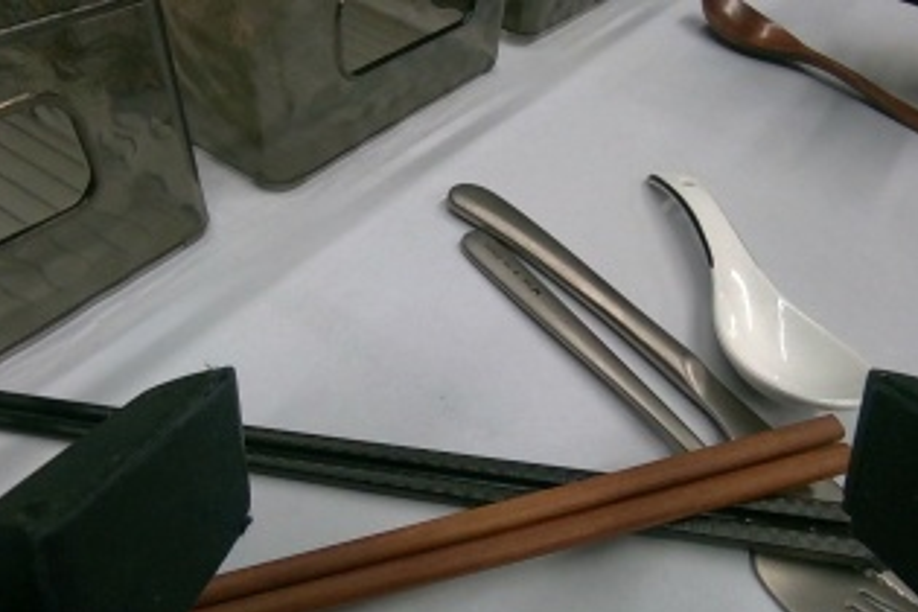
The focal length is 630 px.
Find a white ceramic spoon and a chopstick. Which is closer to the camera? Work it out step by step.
White ceramic spoon: pixel (788, 357), depth: about 19.1 cm
Chopstick: pixel (598, 508), depth: about 14.9 cm
Compare the depths: 14.9 < 19.1
Closer to the camera: chopstick
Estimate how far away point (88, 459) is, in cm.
6.3
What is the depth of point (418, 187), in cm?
24.1
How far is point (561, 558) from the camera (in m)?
0.152
